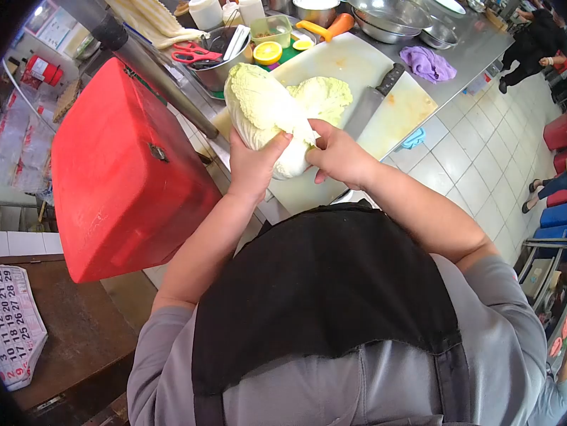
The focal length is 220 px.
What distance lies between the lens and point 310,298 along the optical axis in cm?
17.9

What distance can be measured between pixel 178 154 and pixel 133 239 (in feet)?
1.022

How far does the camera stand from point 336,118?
1.439 ft

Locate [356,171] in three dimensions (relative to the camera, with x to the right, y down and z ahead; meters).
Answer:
(0.098, -0.057, 0.280)

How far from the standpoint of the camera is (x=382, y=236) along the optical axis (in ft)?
0.814

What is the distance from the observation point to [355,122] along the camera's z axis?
0.434 meters

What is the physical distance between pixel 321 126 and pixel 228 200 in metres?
0.185

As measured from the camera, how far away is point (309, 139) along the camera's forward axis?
1.030ft

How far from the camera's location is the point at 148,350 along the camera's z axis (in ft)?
0.572

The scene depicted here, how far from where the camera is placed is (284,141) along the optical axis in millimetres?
297

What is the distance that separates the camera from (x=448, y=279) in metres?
0.155

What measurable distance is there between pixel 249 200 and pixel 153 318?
218mm

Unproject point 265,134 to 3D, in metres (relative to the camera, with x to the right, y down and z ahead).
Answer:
(-0.027, -0.113, 0.300)

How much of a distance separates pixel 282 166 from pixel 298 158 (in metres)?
0.028

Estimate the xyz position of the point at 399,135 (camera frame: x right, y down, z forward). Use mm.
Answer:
(268, -183, 434)

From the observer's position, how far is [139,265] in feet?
2.048
